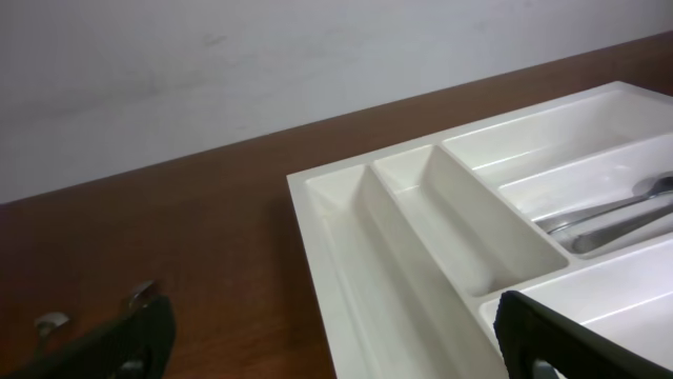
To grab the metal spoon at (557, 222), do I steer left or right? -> right
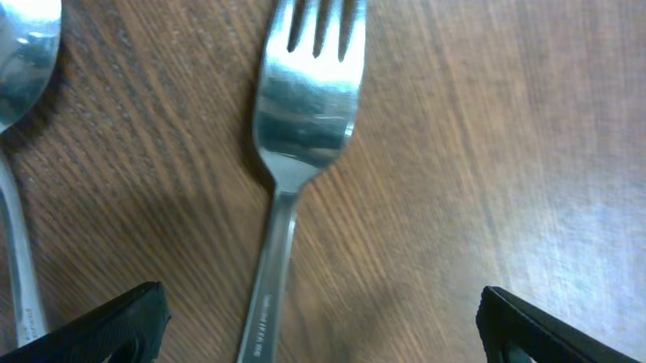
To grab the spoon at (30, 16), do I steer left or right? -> left
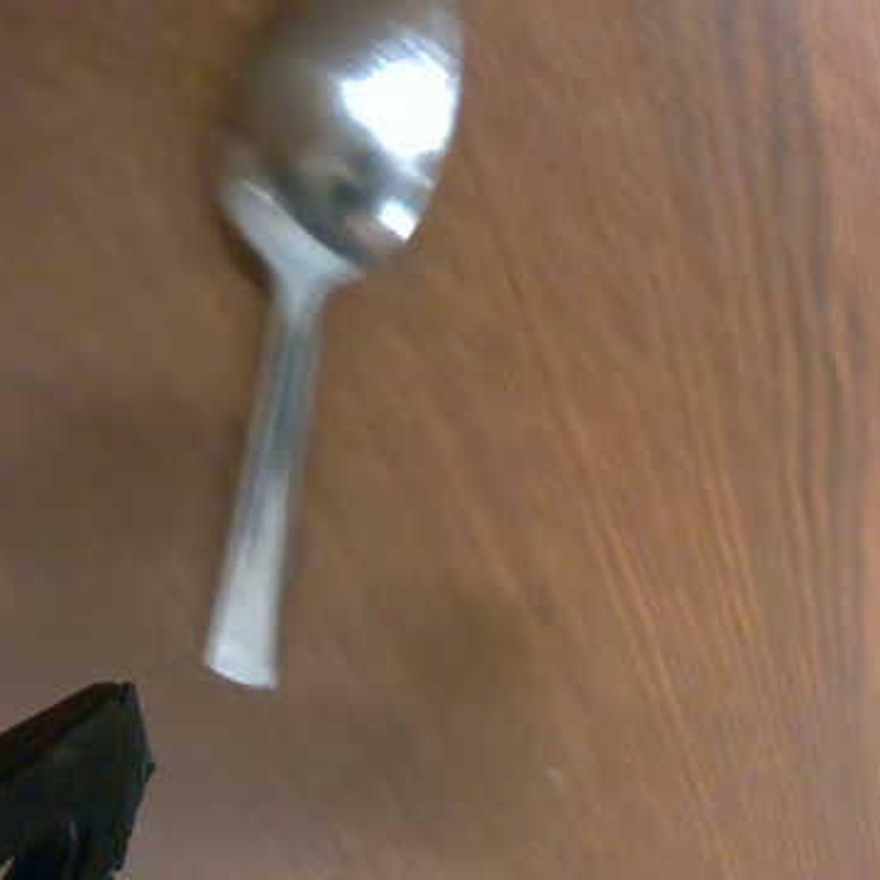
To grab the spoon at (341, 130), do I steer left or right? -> left
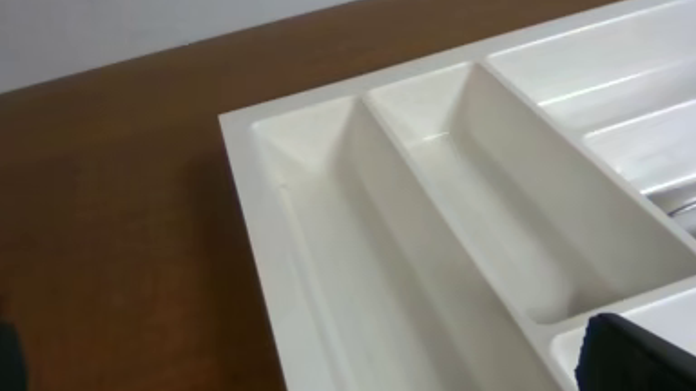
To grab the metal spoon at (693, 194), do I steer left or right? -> right
